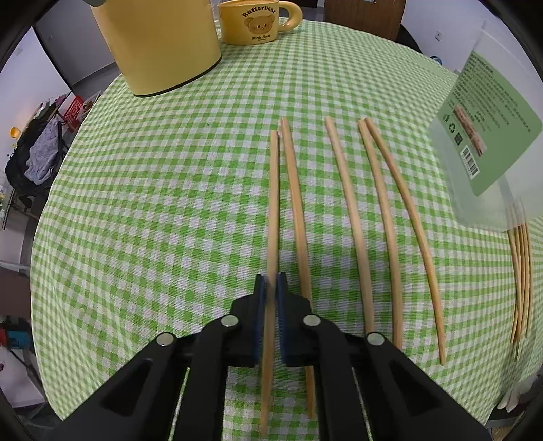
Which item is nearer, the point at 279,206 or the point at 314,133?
the point at 279,206

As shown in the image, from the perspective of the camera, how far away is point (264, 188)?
0.491 feet

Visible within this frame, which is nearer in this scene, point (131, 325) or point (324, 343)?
point (324, 343)

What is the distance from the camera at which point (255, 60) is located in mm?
209

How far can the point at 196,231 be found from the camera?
0.141 m

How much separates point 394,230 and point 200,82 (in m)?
0.257

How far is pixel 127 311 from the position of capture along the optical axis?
0.404 ft

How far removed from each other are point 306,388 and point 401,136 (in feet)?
0.781

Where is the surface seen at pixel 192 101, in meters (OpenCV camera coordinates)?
(-0.083, -0.139, 0.185)

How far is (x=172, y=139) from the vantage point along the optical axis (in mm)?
168

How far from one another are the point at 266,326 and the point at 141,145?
0.198 m

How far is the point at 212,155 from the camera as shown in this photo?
160mm

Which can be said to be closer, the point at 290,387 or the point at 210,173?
the point at 290,387

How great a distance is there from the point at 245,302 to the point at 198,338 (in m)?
0.032

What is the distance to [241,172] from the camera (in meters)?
0.155

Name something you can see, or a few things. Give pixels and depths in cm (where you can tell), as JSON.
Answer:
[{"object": "yellow bear mug", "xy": [256, 20]}, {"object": "yellow thermos jug", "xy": [159, 44]}, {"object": "green checked tablecloth", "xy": [152, 203], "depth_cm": 14.9}]

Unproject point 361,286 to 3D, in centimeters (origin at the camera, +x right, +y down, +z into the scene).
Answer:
(6.2, 3.8, 12.7)

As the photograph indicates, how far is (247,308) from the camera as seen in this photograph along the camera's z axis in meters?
0.091
